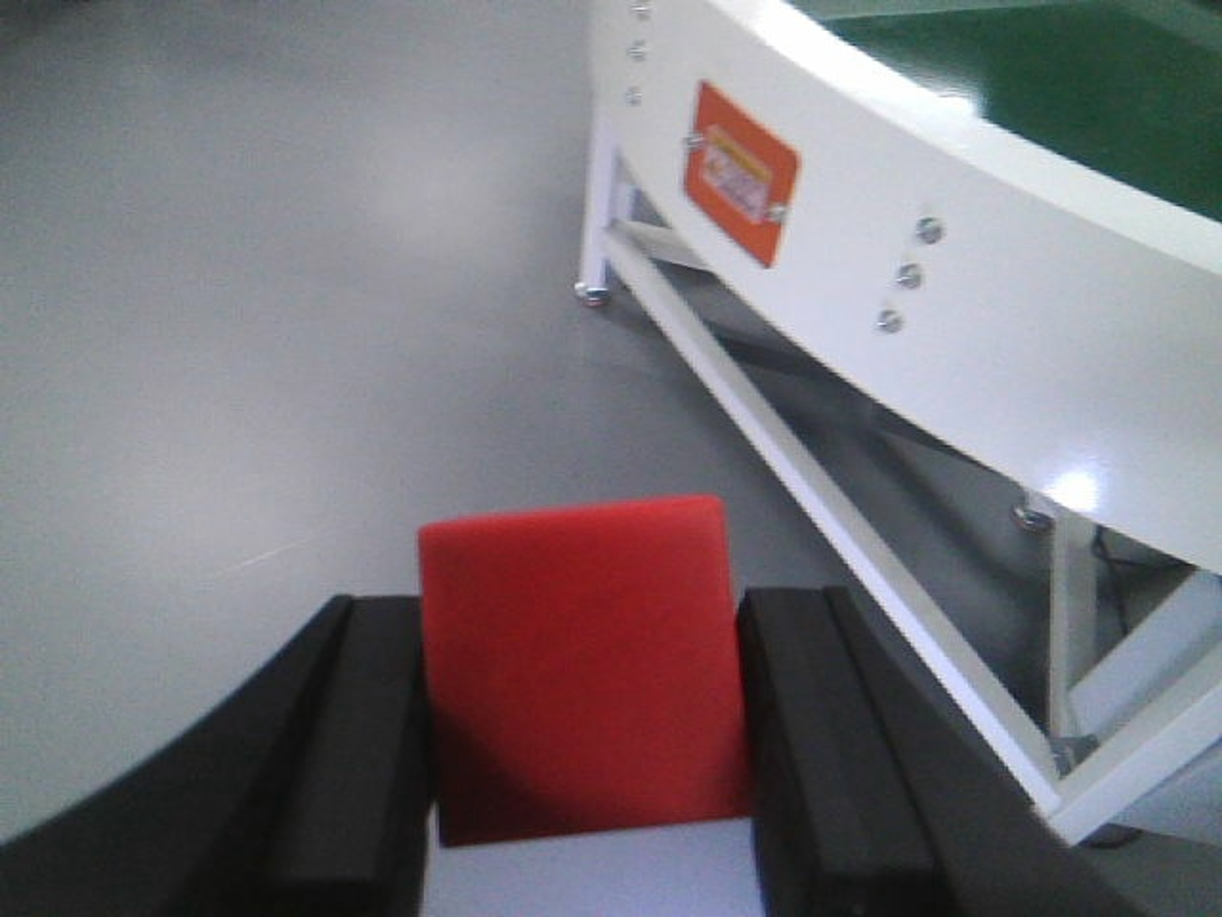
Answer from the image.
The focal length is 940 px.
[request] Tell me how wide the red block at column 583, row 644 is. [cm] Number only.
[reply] 3.7
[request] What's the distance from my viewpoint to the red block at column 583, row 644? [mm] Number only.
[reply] 111
